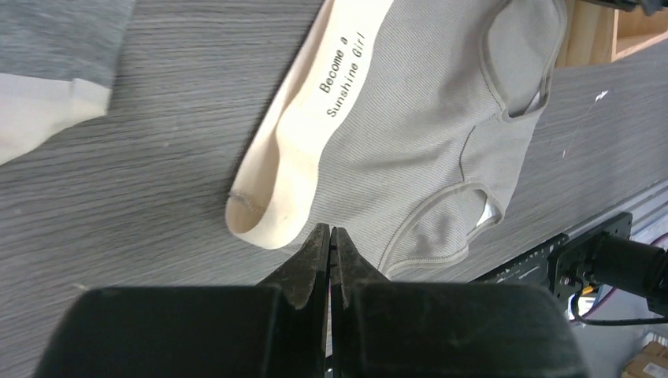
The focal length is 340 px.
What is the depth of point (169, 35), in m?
0.158
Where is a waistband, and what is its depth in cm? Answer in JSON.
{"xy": [315, 134], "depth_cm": 19.8}
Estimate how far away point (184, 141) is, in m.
0.170
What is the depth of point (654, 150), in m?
0.504
